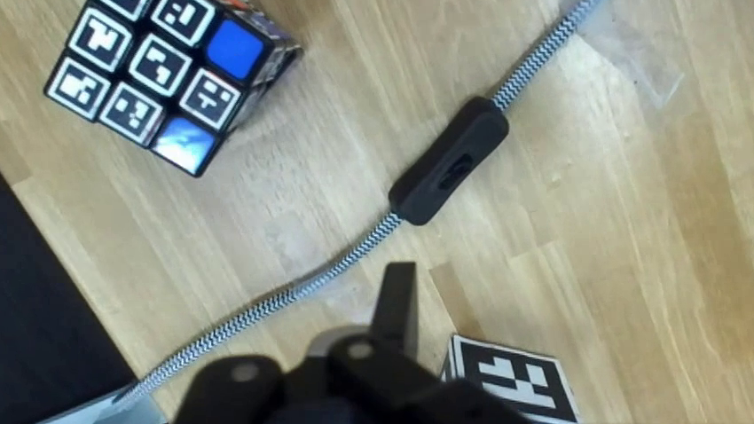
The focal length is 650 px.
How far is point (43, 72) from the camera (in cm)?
25.5
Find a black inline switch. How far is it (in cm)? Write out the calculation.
Location: (473, 135)
Edges: (400, 214), (496, 108)
Apparent size = √((496 − 400)² + (214 − 108)²) = 143 px
Actual size ≈ 5.7 cm
Distance from the camera = focal length × actual size ÷ apparent size = 650 × 5.7 ÷ 143 = 25.9 cm
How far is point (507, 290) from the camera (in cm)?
29.9
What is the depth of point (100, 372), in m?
1.08
